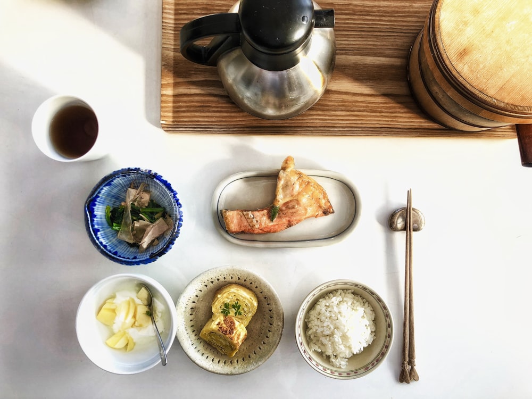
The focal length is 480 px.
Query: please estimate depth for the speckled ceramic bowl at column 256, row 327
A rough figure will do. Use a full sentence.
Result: The image puts the speckled ceramic bowl at column 256, row 327 at a depth of 568 mm.
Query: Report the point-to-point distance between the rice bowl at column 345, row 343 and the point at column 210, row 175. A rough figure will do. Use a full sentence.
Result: The real-world distance between the rice bowl at column 345, row 343 and the point at column 210, row 175 is approximately 251 mm.
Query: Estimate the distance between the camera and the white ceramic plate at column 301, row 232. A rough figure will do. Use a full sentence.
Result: The camera is separated from the white ceramic plate at column 301, row 232 by 583 mm.
